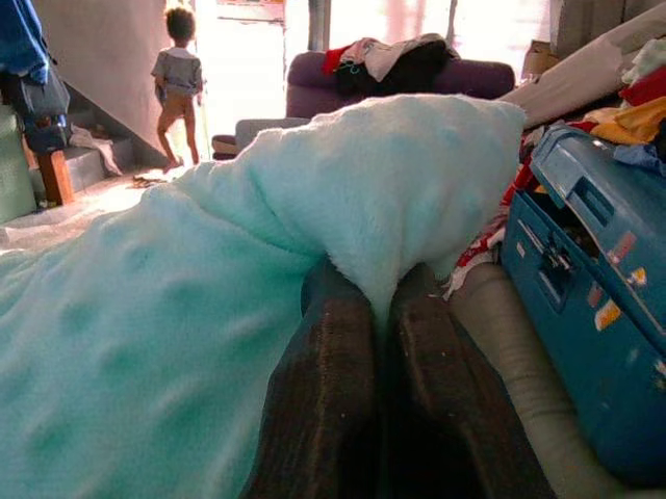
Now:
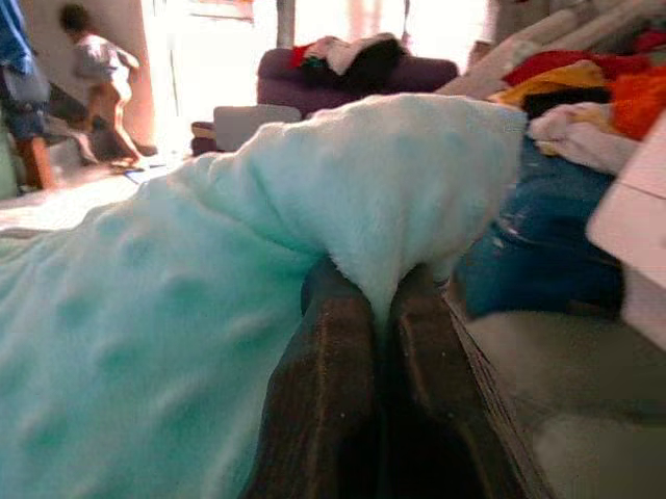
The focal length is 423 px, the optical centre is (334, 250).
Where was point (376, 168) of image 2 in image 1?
moved
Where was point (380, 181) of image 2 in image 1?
moved
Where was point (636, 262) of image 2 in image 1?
out of view
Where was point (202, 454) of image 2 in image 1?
moved
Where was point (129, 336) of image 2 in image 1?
moved
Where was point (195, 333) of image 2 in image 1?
moved
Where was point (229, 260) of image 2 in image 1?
moved
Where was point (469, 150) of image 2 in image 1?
moved
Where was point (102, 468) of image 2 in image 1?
moved
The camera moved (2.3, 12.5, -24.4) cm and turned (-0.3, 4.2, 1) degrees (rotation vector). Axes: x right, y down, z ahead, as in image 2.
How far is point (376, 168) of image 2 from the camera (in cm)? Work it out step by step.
Match in image 1: it moved, so can't triangulate
Depth by eye ≈ 9.0 cm
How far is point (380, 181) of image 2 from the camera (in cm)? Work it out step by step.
Match in image 1: it moved, so can't triangulate
Depth by eye ≈ 8.7 cm
